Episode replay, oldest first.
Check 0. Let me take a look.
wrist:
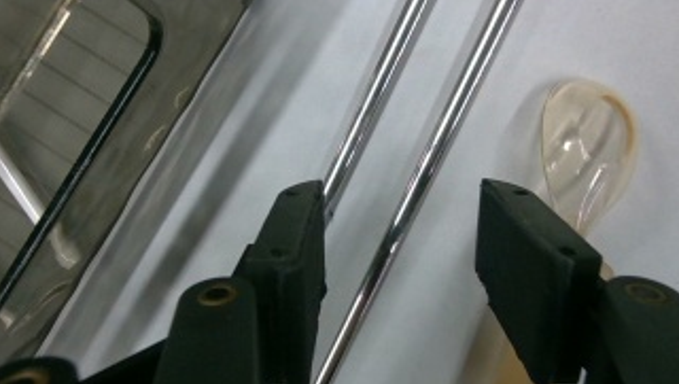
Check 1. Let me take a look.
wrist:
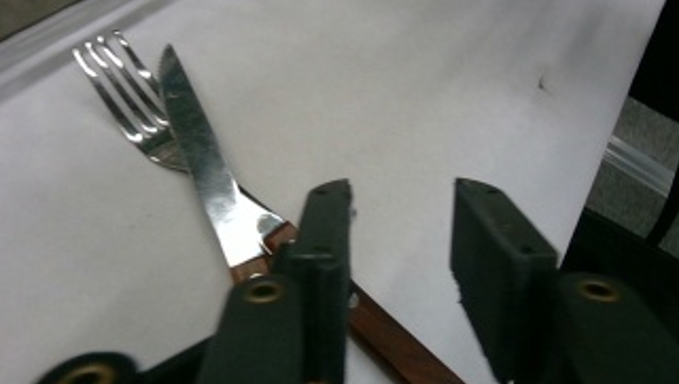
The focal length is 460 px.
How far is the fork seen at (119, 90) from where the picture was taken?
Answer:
0.20 metres
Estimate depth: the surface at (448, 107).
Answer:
0.23 metres
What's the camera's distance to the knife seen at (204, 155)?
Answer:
0.18 metres
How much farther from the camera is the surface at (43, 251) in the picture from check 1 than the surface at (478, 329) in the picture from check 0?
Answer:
0.03 metres
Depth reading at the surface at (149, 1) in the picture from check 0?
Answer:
0.09 metres
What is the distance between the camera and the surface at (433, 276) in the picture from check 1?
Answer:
0.18 metres
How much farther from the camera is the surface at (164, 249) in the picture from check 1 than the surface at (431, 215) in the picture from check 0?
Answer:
0.03 metres
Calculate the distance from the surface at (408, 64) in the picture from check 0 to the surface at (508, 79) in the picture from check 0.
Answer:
0.03 metres
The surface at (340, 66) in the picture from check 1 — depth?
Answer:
0.23 metres
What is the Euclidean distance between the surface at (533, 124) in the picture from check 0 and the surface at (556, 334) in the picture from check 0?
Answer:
0.07 metres
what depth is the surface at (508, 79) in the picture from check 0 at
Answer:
0.13 metres
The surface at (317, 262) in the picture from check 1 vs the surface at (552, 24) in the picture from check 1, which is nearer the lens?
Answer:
the surface at (317, 262) in the picture from check 1
